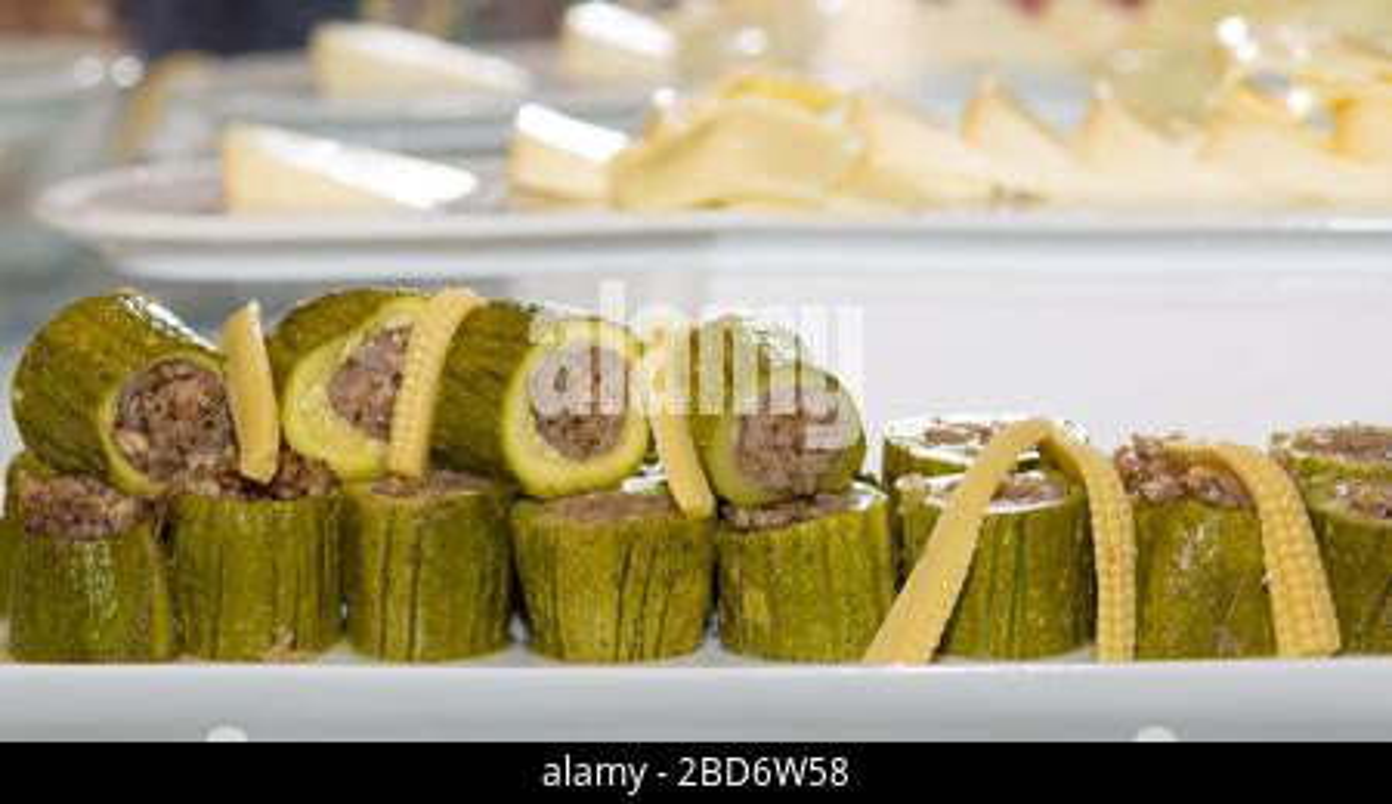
**The cheese slice seen at 329,177 nearer to the lens than the surface at 233,456?**
no

**Between the surface at 725,589 and the surface at 1251,230, which is nearer the lens?**
the surface at 725,589

**Find the distance between the stuffed zucchini roll seen at 125,397 and the camera.**
around 76.1 cm

**Along the viewing direction, how far away is the surface at 1078,567?**
around 77.3 cm

